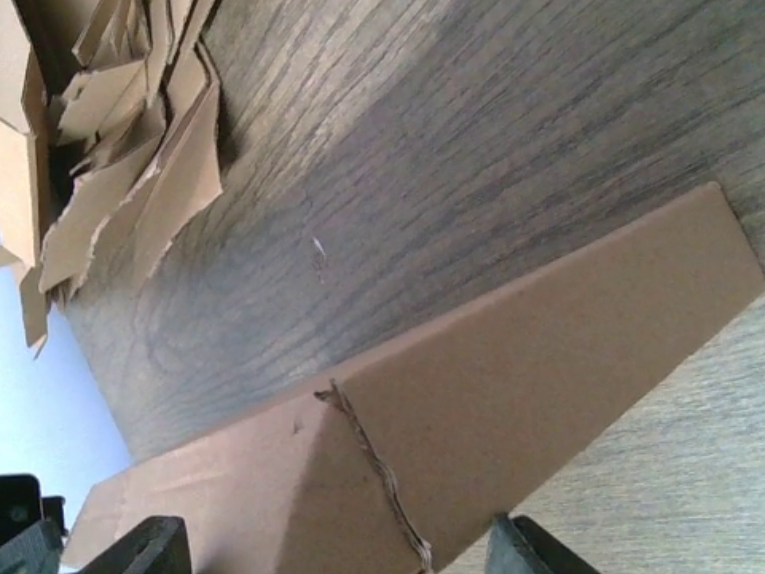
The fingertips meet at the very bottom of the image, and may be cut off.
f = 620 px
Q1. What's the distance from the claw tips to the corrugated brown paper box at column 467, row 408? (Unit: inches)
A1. around 1.2 in

